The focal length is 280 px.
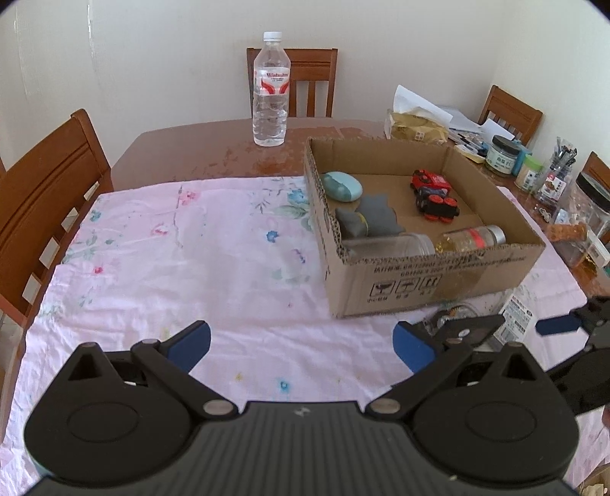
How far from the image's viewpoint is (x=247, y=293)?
271mm

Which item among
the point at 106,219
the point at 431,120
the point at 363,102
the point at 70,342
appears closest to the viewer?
the point at 70,342

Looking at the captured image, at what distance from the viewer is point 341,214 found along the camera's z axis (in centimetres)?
26.8

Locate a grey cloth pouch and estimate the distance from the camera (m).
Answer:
[368, 219], 0.276 m

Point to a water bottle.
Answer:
[271,89]

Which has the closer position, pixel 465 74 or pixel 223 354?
pixel 223 354

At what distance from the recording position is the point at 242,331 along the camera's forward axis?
24.1cm

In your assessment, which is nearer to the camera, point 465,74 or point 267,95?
point 267,95

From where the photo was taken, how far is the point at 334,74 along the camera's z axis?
104.8 centimetres

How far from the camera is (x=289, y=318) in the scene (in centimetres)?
25.6

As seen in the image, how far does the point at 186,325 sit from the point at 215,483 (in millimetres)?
223

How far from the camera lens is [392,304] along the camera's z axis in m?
0.251

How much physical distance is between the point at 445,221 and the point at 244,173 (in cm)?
30.7

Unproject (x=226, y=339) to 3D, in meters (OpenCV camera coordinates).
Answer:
(-0.066, 0.072, 0.234)

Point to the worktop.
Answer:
(229, 148)

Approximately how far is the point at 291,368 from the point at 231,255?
0.142 m

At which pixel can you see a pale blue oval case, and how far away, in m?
(341, 185), 0.349 m

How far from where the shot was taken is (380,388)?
210 mm

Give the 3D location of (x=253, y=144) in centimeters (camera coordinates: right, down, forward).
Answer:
(-9.3, -21.5, 51.2)

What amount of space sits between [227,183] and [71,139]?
1.133ft

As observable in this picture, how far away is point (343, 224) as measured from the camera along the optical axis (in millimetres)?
265
